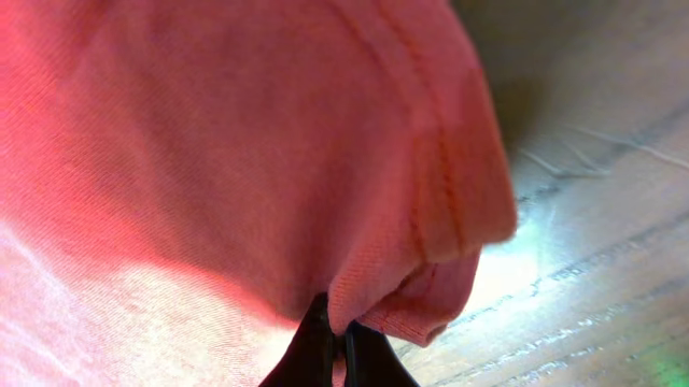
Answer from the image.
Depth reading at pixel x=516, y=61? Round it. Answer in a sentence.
Seen from the camera, pixel x=516, y=61 lies at a depth of 6 cm.
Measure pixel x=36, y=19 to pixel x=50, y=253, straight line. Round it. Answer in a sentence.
As the crow flies, pixel x=36, y=19 to pixel x=50, y=253 is 6 cm.
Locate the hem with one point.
x=432, y=204
